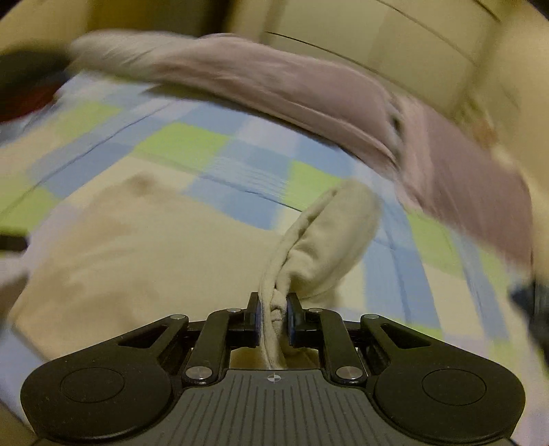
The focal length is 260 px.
Question: Is the surface at <283, 21> out past 300 centimetres from the camera? Answer in JSON.
Answer: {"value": false}

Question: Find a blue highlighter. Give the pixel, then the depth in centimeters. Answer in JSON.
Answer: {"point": null, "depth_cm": null}

Question: At which pixel can you see a beige garment, and how far away, in centimeters? Answer in JSON.
Answer: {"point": [113, 247], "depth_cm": 23.4}

Question: How far from the surface at <285, 156> is the surface at <258, 241>? In centimeters, please. Answer in JSON.
Answer: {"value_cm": 30.6}

